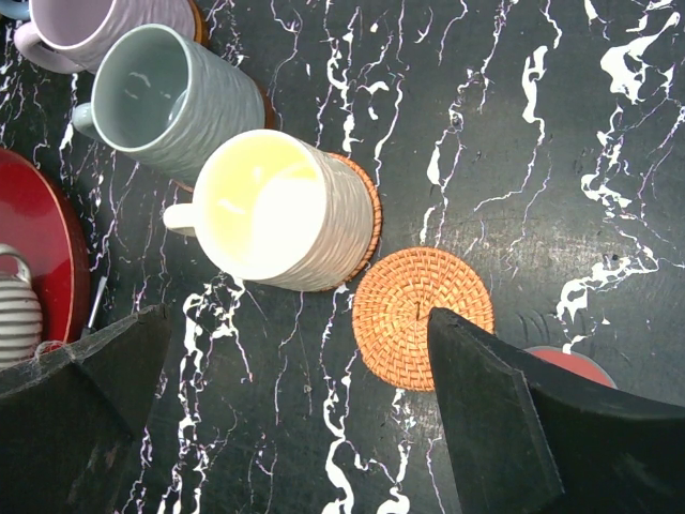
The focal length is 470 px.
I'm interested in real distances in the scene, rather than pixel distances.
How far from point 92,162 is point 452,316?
42.8cm

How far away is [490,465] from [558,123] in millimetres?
273

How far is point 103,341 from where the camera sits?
10.6 centimetres

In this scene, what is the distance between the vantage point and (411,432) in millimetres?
324

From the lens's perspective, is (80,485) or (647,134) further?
(647,134)

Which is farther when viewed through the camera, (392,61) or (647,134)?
(392,61)

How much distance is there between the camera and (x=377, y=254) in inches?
13.49

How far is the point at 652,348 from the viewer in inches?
11.17

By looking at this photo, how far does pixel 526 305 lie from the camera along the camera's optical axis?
30.8cm

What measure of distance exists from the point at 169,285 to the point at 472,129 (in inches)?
10.91

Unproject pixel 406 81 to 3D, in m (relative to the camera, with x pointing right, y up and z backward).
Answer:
(0.047, 0.129, -0.347)

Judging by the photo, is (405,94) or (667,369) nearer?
(667,369)

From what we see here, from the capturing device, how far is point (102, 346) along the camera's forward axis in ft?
0.337

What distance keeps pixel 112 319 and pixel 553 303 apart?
36.8 centimetres

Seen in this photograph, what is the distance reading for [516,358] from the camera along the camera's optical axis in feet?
0.329

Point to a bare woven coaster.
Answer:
(421,316)

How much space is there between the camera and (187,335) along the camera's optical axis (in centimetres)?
38.9

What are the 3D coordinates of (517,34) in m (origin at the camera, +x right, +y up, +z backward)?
(0.120, 0.152, -0.324)
